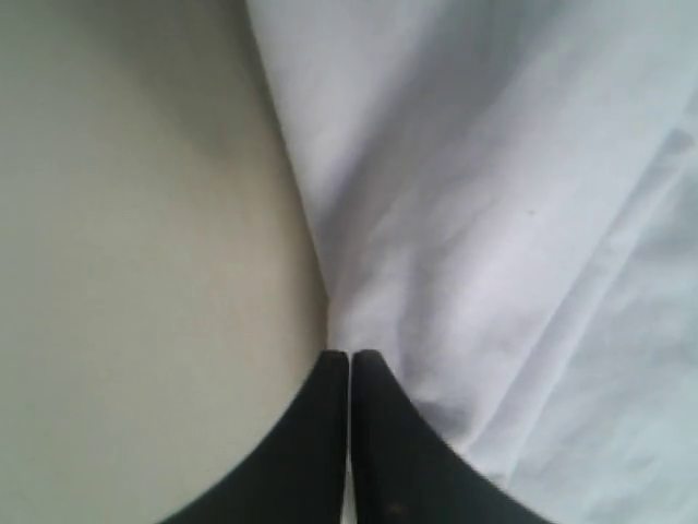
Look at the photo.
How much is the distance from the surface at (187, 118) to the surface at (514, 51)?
0.085 m
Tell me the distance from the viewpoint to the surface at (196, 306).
0.153 m
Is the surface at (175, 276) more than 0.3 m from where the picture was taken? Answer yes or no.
no
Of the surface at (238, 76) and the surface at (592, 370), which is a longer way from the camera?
the surface at (592, 370)
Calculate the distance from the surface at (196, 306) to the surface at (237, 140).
0.048 m
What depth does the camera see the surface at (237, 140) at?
0.147 m
